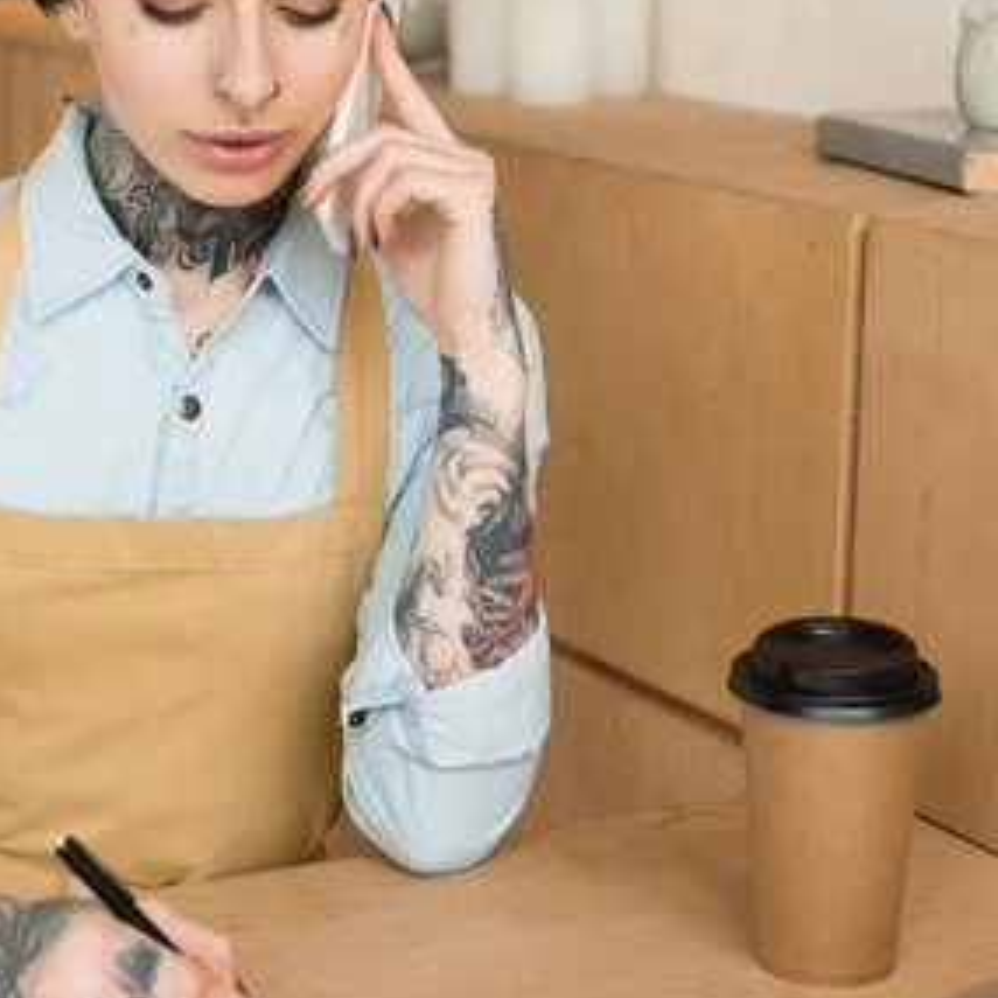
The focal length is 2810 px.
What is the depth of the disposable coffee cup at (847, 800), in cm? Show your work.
Edge pixels: (833, 615), (833, 987)
True size ≈ 18.7 cm
Size in the image = 987 − 615 = 372 px
Depth = focal length × true size / size in the image = 2810 × 18.7 / 372 = 141.3 cm
